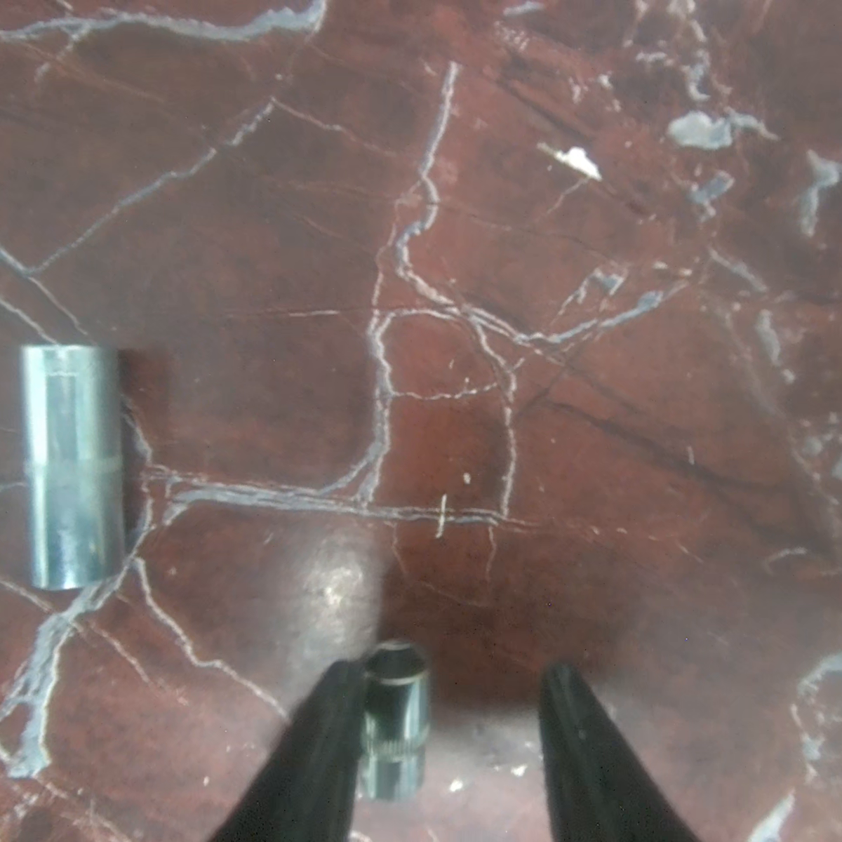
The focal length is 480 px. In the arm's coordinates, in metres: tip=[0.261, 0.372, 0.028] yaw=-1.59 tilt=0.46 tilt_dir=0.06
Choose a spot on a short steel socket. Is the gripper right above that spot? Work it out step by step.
Short steel socket: pixel (395, 730)
Going straight down, the gripper lands at: (454, 646)
Error right in the image: about -0.013 m
Error up in the image: about -0.014 m
Image right, in the arm's axes = (cos(yaw), sin(yaw)) = (cos(-1.59), sin(-1.59)) = (-0.019, -1.000)
Image up, in the arm's axes = (-sin(yaw), cos(yaw)) = (1.000, -0.019)
Move = error right * image right + error up * image up = -0.013 * (-0.019, -1.000) + (-0.014) * (1.000, -0.019) = (-0.014, 0.013) m
Target = tip + move = (0.261, 0.372) + (-0.014, 0.013) = (0.247, 0.385) m
Distance to move = sqrt((-0.014)^2 + 0.013^2) = 0.019 m
Lined up (within 0.02 m)? 0.019 < 0.02, so yes
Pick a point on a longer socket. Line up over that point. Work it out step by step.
Longer socket: pixel (71, 466)
Going straight down, the gripper lands at: (454, 646)
Error right in the image: about -0.080 m
Error up in the image: about 0.039 m
Image right, in the arm's axes = (cos(yaw), sin(yaw)) = (cos(-1.59), sin(-1.59)) = (-0.019, -1.000)
Image up, in the arm's axes = (-sin(yaw), cos(yaw)) = (1.000, -0.019)
Move = error right * image right + error up * image up = -0.080 * (-0.019, -1.000) + 0.039 * (1.000, -0.019) = (0.041, 0.079) m
Target = tip + move = (0.261, 0.372) + (0.041, 0.079) = (0.302, 0.451) m
Distance to move = sqrt(0.041^2 + 0.079^2) = 0.089 m
Lined up to begin with (within 0.02 m)? 0.089 >= 0.02, so no
